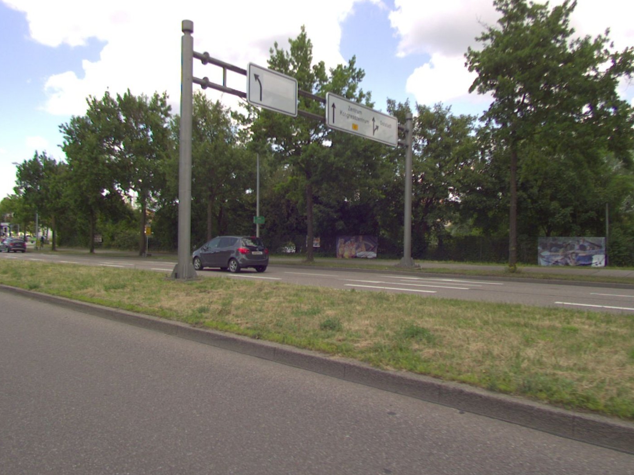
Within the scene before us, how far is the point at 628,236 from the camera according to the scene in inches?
1030

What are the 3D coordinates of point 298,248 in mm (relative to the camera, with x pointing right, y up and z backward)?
(-1473, -829, -36317)

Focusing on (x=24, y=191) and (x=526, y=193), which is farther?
(x=24, y=191)

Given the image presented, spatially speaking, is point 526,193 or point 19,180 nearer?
point 526,193

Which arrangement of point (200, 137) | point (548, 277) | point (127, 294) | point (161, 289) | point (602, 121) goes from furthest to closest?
1. point (200, 137)
2. point (548, 277)
3. point (602, 121)
4. point (161, 289)
5. point (127, 294)

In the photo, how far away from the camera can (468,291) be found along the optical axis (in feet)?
42.8

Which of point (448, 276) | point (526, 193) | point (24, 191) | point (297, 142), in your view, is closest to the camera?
point (448, 276)

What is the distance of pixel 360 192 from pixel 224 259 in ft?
31.4

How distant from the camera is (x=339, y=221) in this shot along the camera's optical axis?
32.8 m

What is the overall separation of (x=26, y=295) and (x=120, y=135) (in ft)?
89.6

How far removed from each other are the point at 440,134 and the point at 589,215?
33.5 ft

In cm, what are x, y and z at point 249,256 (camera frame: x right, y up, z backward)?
(-276, -74, -1850)

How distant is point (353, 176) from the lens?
2677 cm

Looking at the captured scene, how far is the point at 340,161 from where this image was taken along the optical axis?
2151cm

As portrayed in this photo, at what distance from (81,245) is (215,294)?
180 ft

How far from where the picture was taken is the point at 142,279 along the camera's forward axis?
44.6ft

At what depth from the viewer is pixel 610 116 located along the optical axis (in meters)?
15.1

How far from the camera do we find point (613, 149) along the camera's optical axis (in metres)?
15.7

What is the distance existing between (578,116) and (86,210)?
41.2m

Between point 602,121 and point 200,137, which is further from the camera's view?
point 200,137

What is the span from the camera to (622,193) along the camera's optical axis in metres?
27.3

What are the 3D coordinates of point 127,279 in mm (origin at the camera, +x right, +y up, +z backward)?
(-5560, -1210, -13265)

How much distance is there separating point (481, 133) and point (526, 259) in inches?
471
